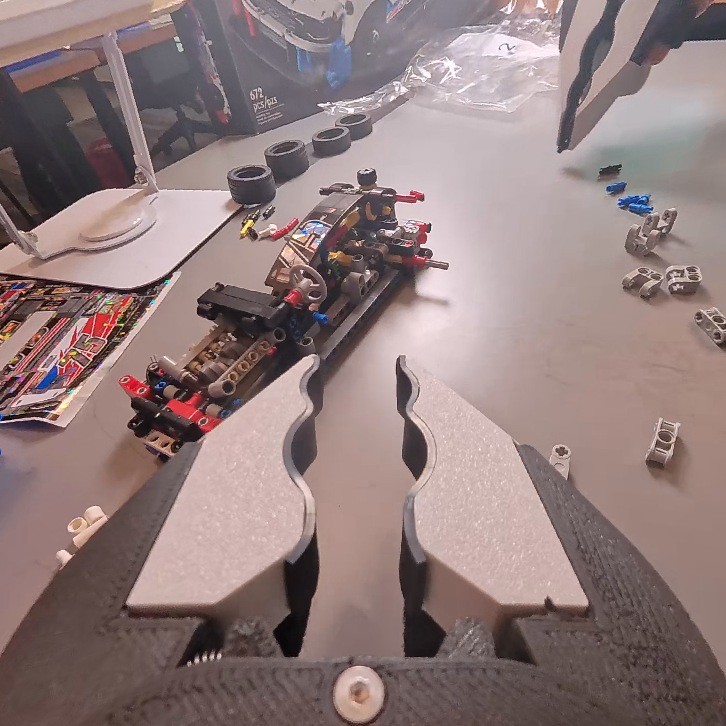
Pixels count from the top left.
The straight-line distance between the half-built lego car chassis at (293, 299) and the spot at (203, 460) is 146 millimeters.
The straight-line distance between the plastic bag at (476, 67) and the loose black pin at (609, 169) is 293 millimeters.
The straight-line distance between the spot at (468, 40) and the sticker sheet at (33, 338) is 615 millimeters.
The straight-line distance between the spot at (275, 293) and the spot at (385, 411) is 93 millimeters.
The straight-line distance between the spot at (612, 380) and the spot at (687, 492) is 63 millimeters.
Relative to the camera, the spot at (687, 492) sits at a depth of 171 millimeters.
